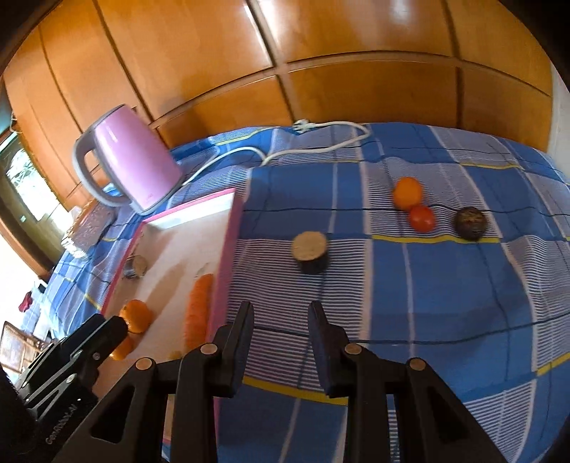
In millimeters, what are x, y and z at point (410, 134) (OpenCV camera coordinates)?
(241, -212, 313)

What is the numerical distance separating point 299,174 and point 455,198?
8.73 inches

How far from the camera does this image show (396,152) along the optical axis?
28.9cm

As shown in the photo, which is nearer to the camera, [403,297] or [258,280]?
[403,297]

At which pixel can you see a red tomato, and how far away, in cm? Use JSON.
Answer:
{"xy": [422, 219], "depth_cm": 18.8}

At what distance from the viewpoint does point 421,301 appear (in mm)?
152

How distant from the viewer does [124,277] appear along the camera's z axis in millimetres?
262

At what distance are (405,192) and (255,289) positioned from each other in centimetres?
18.9

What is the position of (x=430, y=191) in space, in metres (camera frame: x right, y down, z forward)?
(0.190, -0.072, 0.225)

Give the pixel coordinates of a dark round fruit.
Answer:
[470,223]

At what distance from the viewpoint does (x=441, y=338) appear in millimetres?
125

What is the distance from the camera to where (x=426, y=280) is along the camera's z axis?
0.16 metres

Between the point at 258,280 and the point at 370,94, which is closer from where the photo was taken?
the point at 258,280

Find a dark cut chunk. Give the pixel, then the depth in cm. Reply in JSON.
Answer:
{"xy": [311, 251], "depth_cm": 19.3}

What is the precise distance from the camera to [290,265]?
0.720 ft

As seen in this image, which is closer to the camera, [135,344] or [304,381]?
[304,381]

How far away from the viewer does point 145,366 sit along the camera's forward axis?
61mm

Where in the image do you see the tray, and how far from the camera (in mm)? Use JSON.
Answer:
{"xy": [228, 242], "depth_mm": 232}

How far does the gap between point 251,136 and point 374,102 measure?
0.934 ft

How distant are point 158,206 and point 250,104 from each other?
0.30m

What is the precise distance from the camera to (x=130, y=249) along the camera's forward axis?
287mm
